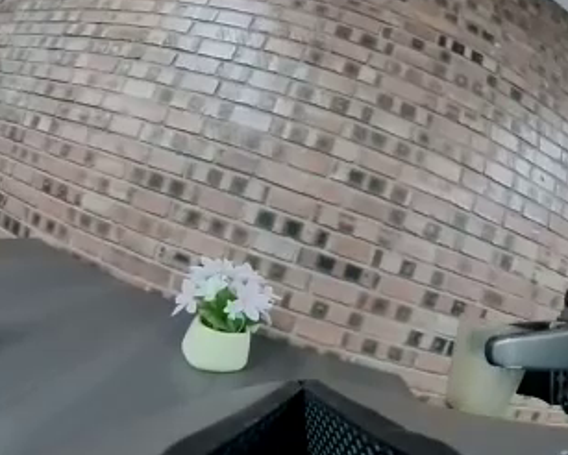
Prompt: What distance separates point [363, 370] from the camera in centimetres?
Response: 67.8 centimetres.

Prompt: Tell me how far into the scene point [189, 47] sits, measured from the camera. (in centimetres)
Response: 75.2 centimetres.

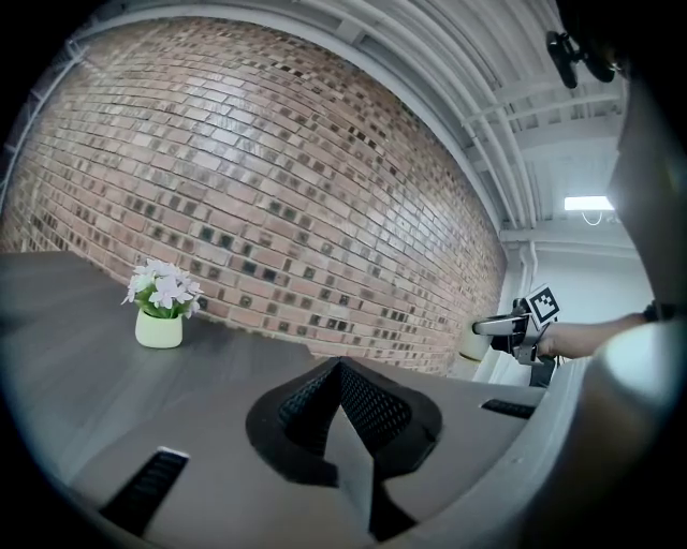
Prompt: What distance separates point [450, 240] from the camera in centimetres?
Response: 107.2 centimetres.

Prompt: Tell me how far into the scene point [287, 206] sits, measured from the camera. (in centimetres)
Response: 57.3 centimetres.

